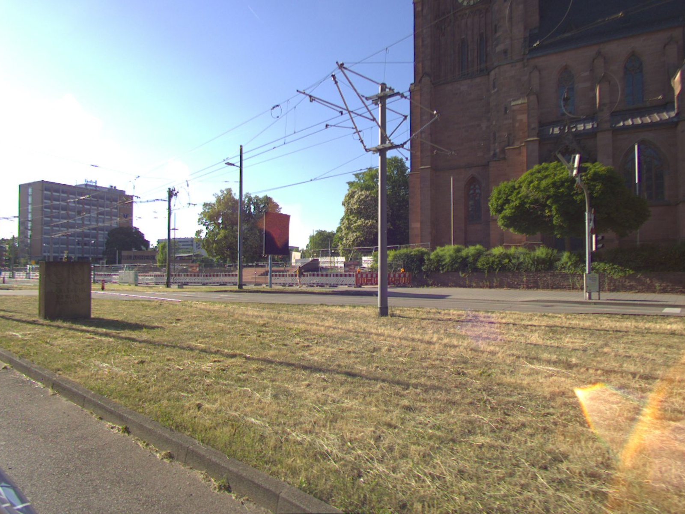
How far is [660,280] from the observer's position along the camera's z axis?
2361 cm

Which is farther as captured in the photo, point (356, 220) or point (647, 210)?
point (356, 220)

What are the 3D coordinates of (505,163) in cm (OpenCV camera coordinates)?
(1552, -870, 4139)

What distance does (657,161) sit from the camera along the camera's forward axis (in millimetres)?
32885

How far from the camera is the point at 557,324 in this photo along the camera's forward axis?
38.1ft

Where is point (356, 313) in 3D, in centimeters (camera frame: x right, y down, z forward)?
(51, 196, 1522)

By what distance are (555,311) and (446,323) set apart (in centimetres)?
564

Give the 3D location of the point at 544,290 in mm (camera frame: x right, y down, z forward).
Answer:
(12457, 2018, 26854)

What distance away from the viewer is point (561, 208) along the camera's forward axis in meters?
24.0

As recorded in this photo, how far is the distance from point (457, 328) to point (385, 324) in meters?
1.86

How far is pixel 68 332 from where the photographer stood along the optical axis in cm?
961

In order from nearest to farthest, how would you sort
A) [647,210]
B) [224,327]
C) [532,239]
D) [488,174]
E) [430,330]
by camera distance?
[430,330]
[224,327]
[647,210]
[532,239]
[488,174]

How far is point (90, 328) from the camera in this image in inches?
416

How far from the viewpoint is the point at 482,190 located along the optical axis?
43621 millimetres

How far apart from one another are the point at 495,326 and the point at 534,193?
1648cm

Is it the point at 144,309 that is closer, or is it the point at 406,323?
the point at 406,323

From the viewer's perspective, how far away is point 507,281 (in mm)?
28568

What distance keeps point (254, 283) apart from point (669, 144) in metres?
37.7

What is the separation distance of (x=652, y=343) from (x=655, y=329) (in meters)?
2.39

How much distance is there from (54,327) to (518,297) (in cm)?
2153

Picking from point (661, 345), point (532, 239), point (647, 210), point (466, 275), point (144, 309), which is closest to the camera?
point (661, 345)

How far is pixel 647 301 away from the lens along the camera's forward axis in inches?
768

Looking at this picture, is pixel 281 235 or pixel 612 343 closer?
pixel 612 343
